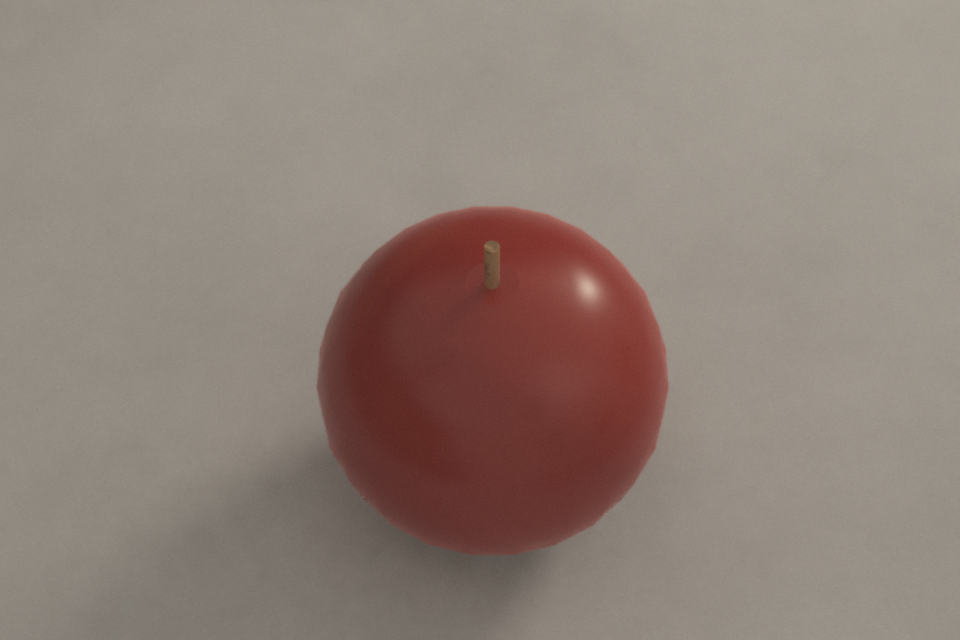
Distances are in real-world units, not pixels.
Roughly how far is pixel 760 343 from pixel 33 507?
0.505ft

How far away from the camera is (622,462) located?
0.26m

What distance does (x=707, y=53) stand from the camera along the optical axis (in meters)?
0.37

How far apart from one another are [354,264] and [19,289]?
0.07 metres

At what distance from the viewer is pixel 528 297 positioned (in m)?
0.25

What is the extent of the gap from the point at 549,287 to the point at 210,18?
163 mm

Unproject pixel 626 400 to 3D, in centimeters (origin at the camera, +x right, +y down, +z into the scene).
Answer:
(2.5, 1.4, 25.4)

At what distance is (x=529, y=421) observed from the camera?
0.25 metres

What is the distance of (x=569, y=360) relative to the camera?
0.25 meters

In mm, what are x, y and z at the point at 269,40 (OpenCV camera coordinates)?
(-53, -70, 371)

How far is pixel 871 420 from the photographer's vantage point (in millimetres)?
305

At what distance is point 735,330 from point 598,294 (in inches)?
2.83

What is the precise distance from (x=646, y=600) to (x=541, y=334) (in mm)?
65

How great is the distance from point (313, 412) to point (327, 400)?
4.5 cm

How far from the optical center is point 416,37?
1.219 feet

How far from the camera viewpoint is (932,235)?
0.33 meters

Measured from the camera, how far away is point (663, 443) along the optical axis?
11.91 inches

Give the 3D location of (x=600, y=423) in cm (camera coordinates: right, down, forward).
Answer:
(2.0, 1.7, 25.0)
